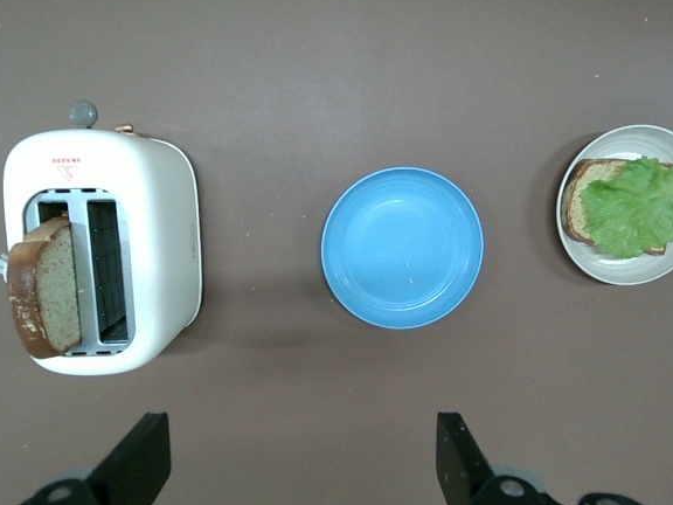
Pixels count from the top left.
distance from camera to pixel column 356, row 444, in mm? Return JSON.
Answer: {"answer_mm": 610}
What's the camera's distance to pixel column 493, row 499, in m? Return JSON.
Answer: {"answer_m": 0.10}
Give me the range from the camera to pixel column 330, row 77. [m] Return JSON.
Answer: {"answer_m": 0.54}
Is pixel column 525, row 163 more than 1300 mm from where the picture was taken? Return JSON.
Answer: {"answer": false}
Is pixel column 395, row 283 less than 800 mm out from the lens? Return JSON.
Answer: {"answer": true}
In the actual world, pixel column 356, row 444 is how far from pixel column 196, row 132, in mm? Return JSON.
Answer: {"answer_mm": 453}
